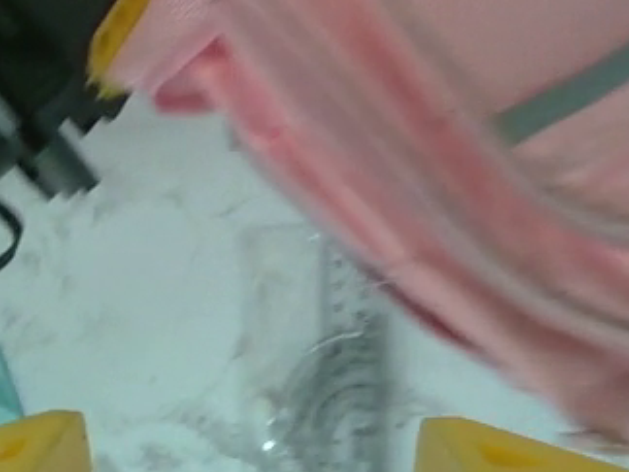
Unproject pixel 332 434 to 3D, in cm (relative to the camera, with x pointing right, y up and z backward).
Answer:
(0.7, -8.8, -35.5)

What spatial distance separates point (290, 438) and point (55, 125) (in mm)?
188

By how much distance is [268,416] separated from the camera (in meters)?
0.376

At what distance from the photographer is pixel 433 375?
332 millimetres

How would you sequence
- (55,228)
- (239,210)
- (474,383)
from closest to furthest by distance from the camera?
(474,383) → (239,210) → (55,228)

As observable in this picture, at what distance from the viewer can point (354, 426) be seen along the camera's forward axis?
350 millimetres

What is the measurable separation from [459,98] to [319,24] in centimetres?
5.2

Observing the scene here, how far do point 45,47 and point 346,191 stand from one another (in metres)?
0.115

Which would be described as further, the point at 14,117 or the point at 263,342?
the point at 263,342

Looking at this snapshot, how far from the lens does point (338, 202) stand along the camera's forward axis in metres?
0.243

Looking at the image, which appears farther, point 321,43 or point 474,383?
point 474,383

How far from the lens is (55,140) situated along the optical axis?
26.5 cm

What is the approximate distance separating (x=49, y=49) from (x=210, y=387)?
0.677 feet

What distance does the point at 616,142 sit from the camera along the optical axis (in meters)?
0.192

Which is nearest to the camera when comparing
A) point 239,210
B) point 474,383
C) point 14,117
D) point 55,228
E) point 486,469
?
point 486,469

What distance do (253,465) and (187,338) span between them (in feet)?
0.244

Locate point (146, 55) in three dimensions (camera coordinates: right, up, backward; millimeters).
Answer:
(-59, 64, -262)

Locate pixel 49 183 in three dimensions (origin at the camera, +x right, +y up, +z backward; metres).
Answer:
(-0.100, 0.020, -0.282)

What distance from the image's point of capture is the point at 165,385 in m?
0.416

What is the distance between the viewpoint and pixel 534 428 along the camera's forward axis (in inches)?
12.10

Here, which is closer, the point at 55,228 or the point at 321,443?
the point at 321,443

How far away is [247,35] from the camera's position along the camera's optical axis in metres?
0.239

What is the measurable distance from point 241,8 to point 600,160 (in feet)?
0.388
